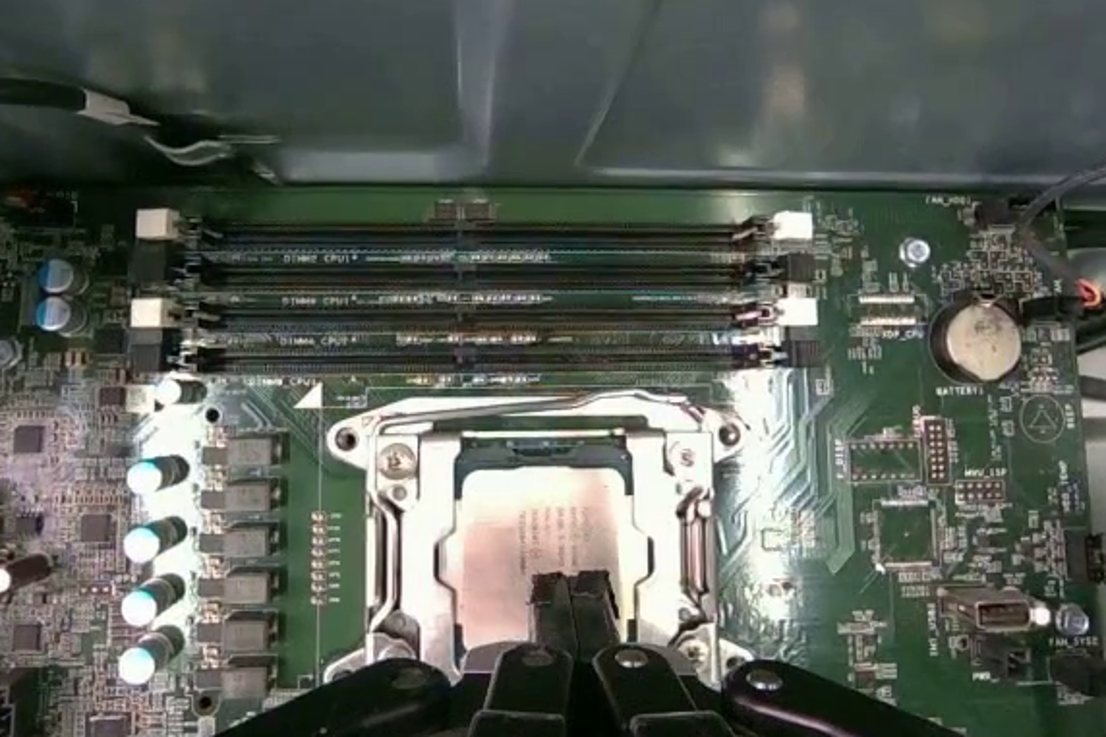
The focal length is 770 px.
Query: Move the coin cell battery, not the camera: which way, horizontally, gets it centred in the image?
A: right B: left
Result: B: left
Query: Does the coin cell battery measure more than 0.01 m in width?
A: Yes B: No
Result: A: Yes
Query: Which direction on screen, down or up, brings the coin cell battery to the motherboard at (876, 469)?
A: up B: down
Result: B: down
